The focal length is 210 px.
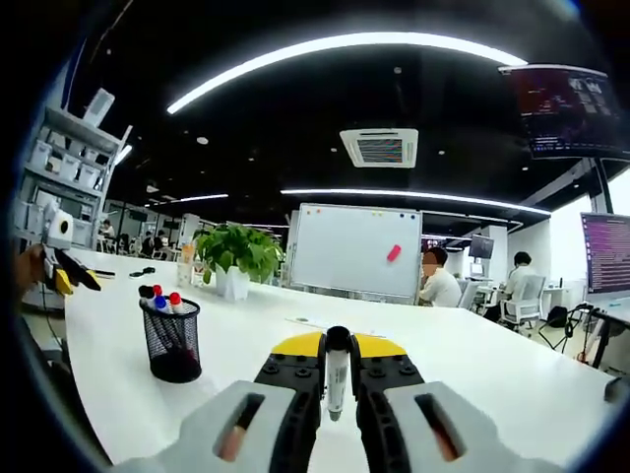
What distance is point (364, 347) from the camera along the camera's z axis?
89 millimetres

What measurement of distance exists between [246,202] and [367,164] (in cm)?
338.5

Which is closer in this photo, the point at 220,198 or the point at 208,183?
the point at 208,183

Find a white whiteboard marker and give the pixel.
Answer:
[337,379]

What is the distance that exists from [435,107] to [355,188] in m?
2.471

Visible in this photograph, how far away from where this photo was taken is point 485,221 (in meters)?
4.684

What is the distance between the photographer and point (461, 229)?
200.80 inches

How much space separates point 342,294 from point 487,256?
2.937 meters

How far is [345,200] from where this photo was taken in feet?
15.453

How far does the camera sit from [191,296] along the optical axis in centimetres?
61.0

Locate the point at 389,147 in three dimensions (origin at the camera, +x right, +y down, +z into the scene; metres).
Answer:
(0.764, -1.214, 2.427)

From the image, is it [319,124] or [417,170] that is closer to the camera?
[319,124]

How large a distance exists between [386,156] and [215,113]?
251.1cm

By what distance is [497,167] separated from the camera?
2399 millimetres

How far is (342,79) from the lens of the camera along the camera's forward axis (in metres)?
1.645

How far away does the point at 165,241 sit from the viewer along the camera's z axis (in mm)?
4426

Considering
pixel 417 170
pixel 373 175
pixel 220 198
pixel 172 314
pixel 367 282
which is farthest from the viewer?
pixel 220 198

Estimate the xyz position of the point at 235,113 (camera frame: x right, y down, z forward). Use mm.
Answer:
(-1286, -1727, 2219)
